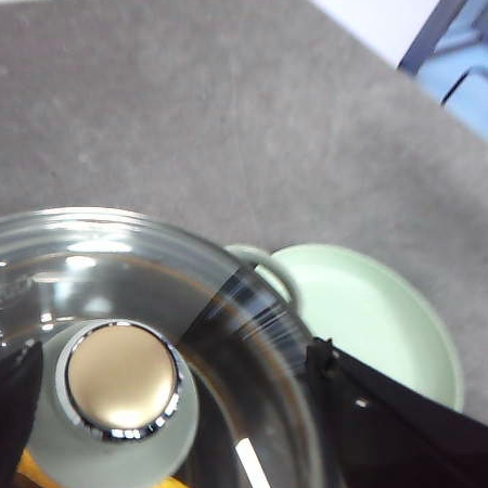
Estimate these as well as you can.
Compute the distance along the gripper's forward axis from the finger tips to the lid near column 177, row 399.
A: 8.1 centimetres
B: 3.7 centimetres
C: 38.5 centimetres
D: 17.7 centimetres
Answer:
B
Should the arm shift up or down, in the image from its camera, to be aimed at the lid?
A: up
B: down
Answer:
B
